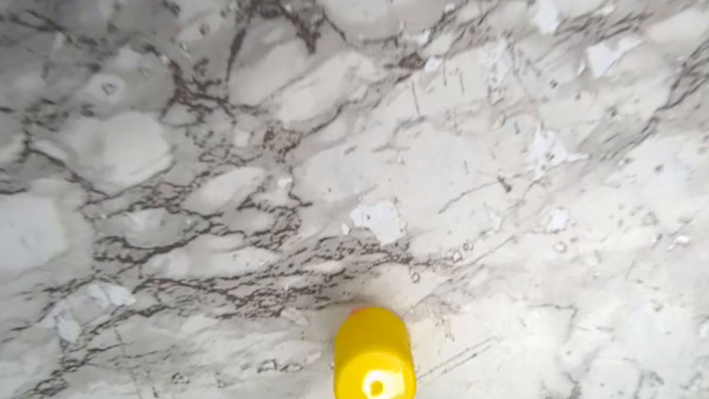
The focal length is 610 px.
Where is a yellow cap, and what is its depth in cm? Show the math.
Position in the image: (375, 358)
Edge pixels: (335, 366), (413, 366)
Size in pixels = 413 − 335 = 78 px
Real size ≈ 2.3 cm
Depth = focal length × real size / size in pixels = 610 × 2.3 / 78 = 18.0 cm
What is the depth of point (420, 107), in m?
0.19
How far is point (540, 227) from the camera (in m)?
0.20
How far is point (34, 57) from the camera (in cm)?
18.1
